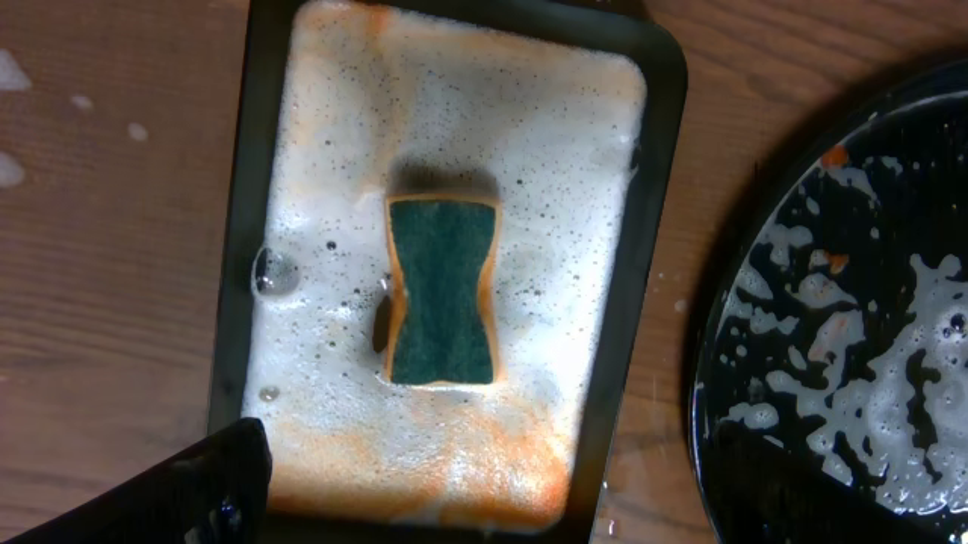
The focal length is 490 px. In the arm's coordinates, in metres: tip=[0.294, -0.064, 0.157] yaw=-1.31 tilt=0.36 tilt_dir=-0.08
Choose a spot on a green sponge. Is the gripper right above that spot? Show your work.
Green sponge: at (440, 292)
Where the gripper would land: (449, 312)
Gap right in the picture ≈ -0.004 m
Gap up in the picture ≈ 0.009 m
Picture right, in the arm's axes = (cos(yaw), sin(yaw)) = (cos(-1.31), sin(-1.31)) = (0.258, -0.966)
Picture up, in the arm's axes = (-sin(yaw), cos(yaw)) = (0.966, 0.258)
Move = gap right × picture right + gap up × picture up = -0.004 × (0.258, -0.966) + 0.009 × (0.966, 0.258) = (0.008, 0.006) m
Goal = tip + move = (0.294, -0.064) + (0.008, 0.006) = (0.302, -0.058) m
Distance to move = √(0.008² + 0.006²) = 0.010 m
Lined up (within 0.02 m)? 0.010 < 0.02, so yes
